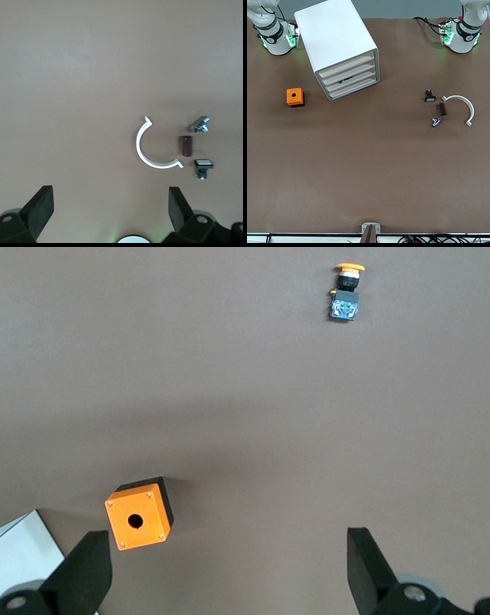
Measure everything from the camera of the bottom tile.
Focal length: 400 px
The lateral correction needed for the orange cube located at (139, 513) is to the left.
Moving straight along its axis, the tool tip reaches the level of the orange cube located at (139, 513) after 39 centimetres.
